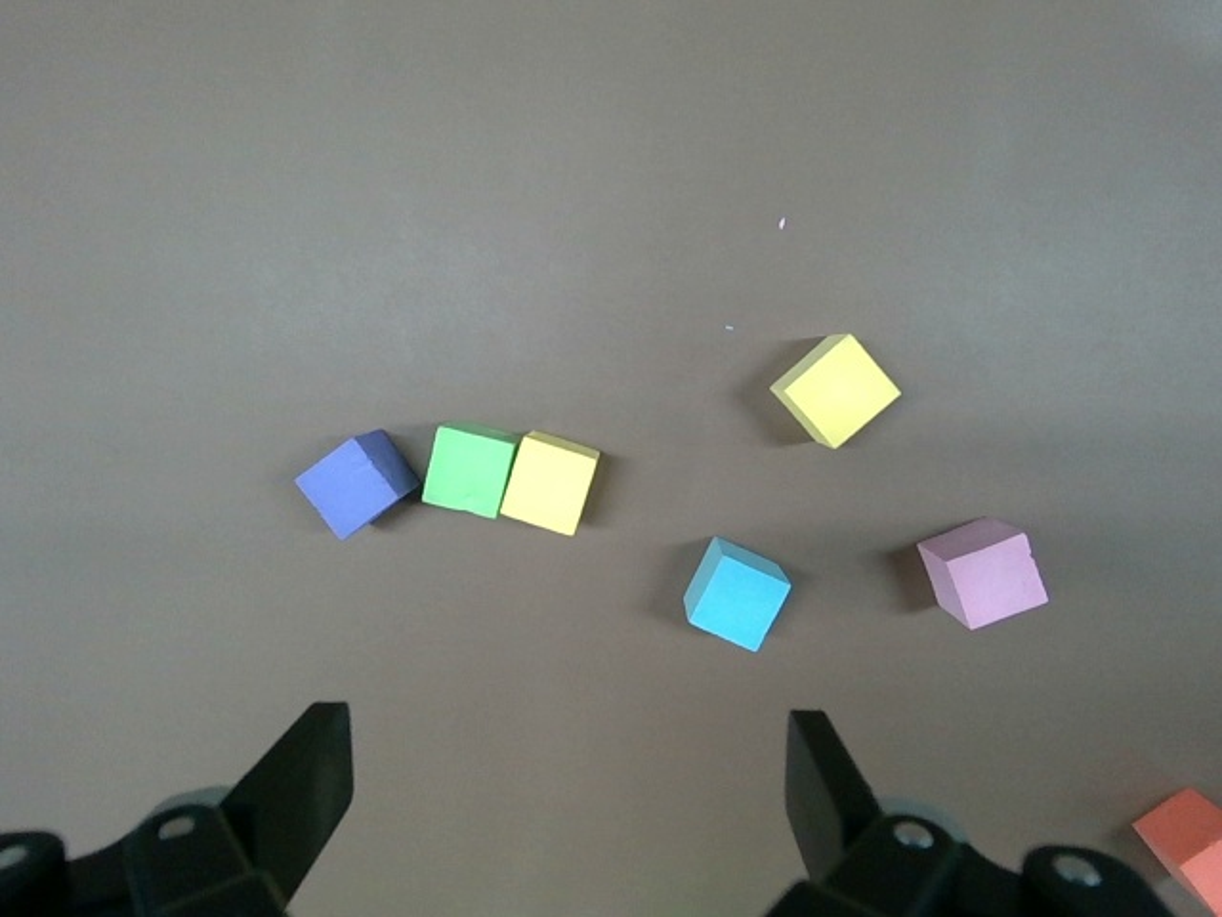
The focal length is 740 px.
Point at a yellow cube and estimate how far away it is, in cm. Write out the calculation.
Position in the image: (837, 390)
Endpoints: (798, 421), (871, 359)
Apparent span = sqrt((871 - 798)**2 + (421 - 359)**2) = 96 px
Physical span ~ 6.9 cm
Depth = focal length * physical span / apparent span = 740 * 6.9 / 96 = 53.2 cm
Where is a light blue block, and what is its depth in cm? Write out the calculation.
Position in the image: (736, 593)
Endpoints: (695, 576), (777, 613)
Apparent span = sqrt((777 - 695)**2 + (613 - 576)**2) = 90 px
Physical span ~ 7.1 cm
Depth = focal length * physical span / apparent span = 740 * 7.1 / 90 = 58.4 cm
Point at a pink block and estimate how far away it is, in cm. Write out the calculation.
Position in the image: (982, 568)
Endpoints: (935, 589), (1030, 555)
Apparent span = sqrt((1030 - 935)**2 + (589 - 555)**2) = 101 px
Physical span ~ 7.6 cm
Depth = focal length * physical span / apparent span = 740 * 7.6 / 101 = 55.7 cm
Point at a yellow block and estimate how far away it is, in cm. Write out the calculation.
Position in the image: (554, 469)
Endpoints: (536, 524), (562, 440)
Apparent span = sqrt((562 - 536)**2 + (524 - 440)**2) = 88 px
Physical span ~ 6.8 cm
Depth = focal length * physical span / apparent span = 740 * 6.8 / 88 = 57.2 cm
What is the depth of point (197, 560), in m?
0.65
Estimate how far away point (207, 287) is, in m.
0.61
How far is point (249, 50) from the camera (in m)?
0.58
